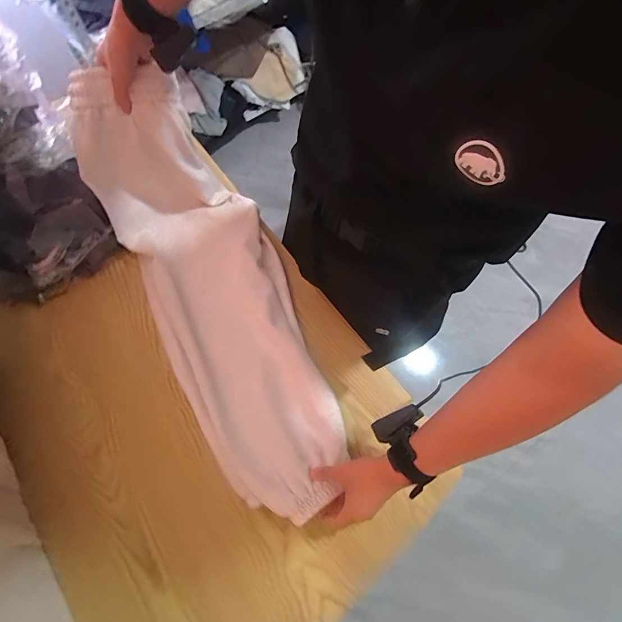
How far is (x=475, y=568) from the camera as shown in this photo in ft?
4.96

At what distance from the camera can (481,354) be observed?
1.39m

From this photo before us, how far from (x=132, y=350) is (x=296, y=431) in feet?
1.13

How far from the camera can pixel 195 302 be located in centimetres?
61.9

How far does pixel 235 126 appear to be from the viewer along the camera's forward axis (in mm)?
1620

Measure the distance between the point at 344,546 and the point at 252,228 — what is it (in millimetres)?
571

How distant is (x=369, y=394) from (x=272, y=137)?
155.5 centimetres

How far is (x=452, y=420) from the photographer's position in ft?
1.32

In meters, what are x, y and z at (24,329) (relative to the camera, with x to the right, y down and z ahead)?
(-0.517, 0.034, 0.625)

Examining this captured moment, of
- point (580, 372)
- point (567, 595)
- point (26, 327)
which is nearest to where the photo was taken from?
point (580, 372)

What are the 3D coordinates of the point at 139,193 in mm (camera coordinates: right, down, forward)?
(-326, -222, 657)

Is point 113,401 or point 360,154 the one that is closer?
point 360,154

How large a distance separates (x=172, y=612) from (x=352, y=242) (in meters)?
0.58

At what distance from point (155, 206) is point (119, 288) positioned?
0.18 m

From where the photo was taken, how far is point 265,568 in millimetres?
522

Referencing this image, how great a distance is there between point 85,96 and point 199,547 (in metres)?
0.72

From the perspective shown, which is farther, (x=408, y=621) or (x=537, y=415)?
(x=408, y=621)

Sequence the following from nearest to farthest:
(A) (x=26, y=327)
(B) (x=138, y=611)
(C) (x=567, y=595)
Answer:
(B) (x=138, y=611)
(A) (x=26, y=327)
(C) (x=567, y=595)

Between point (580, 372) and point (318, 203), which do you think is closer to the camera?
point (580, 372)

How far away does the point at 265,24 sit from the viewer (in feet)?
5.08

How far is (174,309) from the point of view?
60.9cm

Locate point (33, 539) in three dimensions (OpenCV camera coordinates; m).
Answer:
(-0.432, 0.356, 0.539)

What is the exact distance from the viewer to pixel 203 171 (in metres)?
0.67
